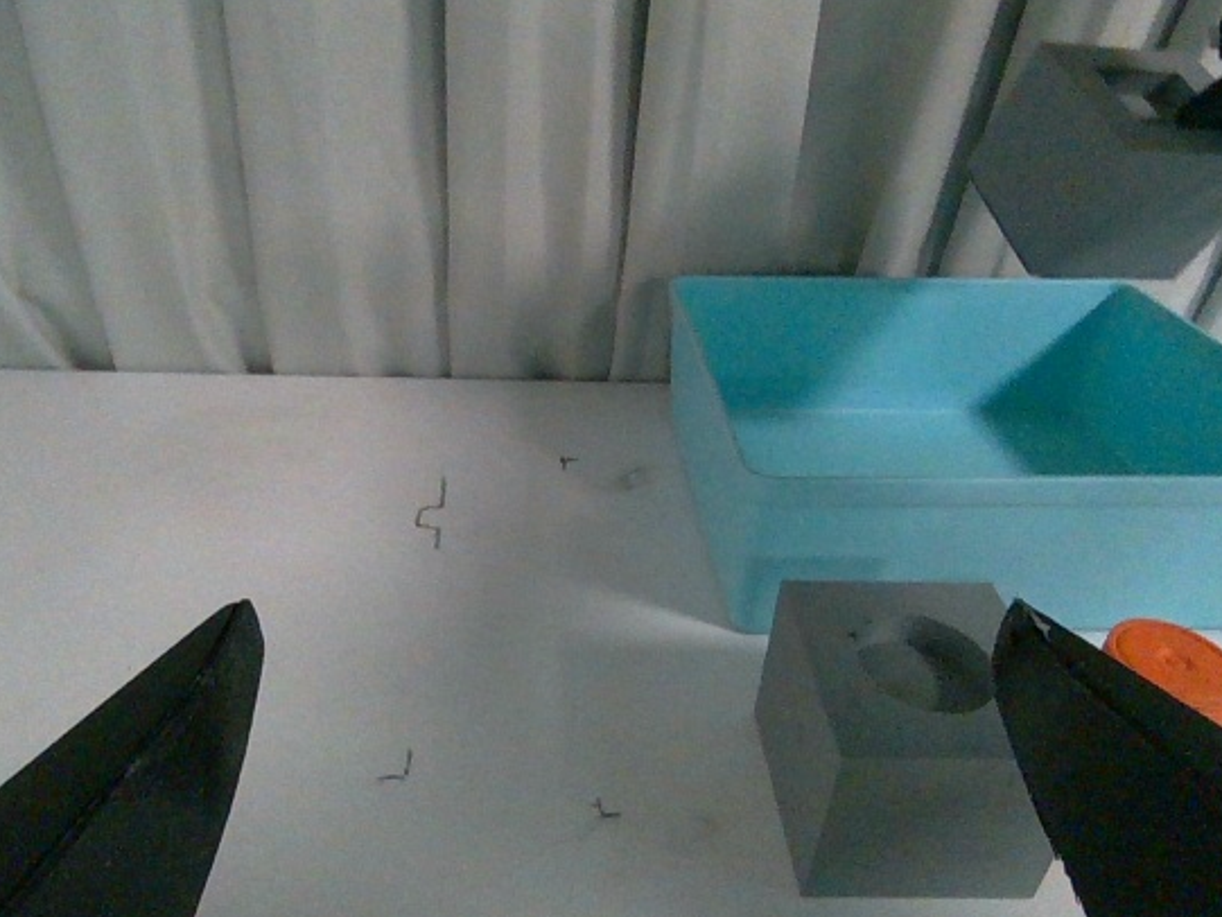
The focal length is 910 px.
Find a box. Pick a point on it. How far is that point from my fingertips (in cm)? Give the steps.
Where the fingertips would meet: at (606, 612), depth ~ 10.2 cm
Box: at (902, 798), depth ~ 30.6 cm
Ahead = object depth - fingertip depth = 30.6 - 10.2 = 20.4 cm
Right of the fingertips ~ 11.9 cm
Down from the fingertips ~ 10.7 cm
Total distance = sqrt(ahead**2 + right**2 + down**2) = sqrt(20.4**2 + 11.9**2 + 10.7**2) = 25.9 cm
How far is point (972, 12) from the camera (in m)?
0.535
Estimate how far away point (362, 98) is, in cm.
56.2
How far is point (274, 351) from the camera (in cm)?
66.9
